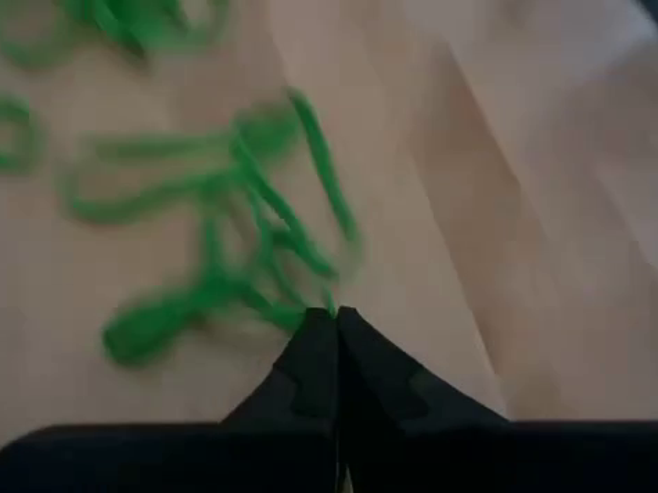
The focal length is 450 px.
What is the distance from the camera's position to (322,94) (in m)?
0.175

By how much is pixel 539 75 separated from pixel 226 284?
18.9cm

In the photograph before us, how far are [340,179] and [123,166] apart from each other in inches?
2.78

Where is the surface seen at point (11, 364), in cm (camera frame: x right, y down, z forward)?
(-7.5, 2.8, 10.0)

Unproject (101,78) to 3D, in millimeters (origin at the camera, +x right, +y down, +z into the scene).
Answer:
(-79, -58, 149)

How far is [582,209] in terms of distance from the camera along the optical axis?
0.184m

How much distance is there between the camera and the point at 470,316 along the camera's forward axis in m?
0.144

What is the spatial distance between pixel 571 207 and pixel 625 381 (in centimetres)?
6.8

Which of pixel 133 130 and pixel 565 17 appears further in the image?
pixel 565 17

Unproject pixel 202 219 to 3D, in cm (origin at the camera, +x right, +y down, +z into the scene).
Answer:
(-3.8, -0.8, 13.3)

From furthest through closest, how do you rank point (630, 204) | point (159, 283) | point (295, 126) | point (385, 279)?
1. point (630, 204)
2. point (295, 126)
3. point (385, 279)
4. point (159, 283)

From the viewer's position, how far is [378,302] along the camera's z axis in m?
0.137

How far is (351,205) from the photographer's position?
0.152m

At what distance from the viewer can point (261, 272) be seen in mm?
130

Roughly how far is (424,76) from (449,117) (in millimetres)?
24

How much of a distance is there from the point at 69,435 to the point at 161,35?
17.0cm

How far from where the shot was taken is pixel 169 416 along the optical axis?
10.5 centimetres

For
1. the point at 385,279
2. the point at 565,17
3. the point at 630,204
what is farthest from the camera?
the point at 565,17

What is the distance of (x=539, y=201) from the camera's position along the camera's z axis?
7.06 inches

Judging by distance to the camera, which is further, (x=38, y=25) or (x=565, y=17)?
(x=565, y=17)

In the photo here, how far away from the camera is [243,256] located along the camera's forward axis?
13.1cm

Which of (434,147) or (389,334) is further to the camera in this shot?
(434,147)

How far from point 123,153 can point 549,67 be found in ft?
0.678
